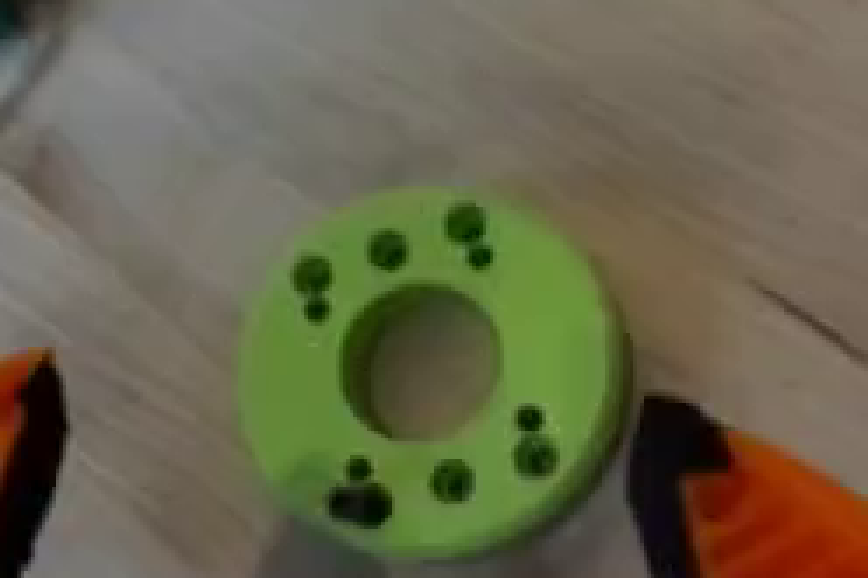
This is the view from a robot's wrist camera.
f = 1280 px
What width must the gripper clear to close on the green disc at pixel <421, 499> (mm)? About 88 millimetres
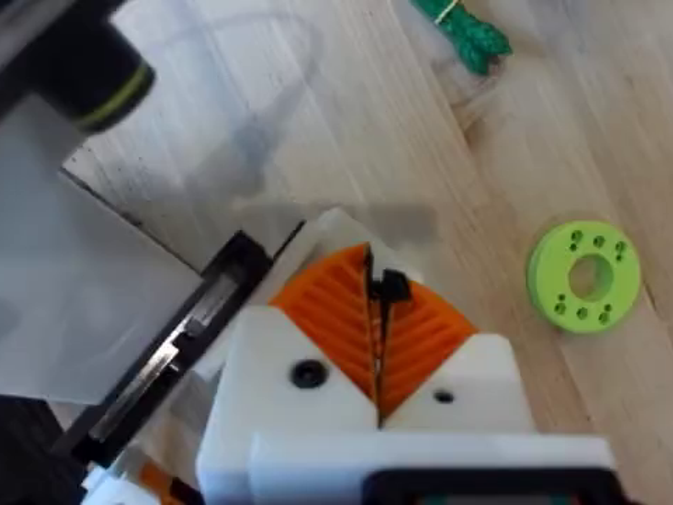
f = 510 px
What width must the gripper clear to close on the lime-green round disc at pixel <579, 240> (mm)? About 90 millimetres
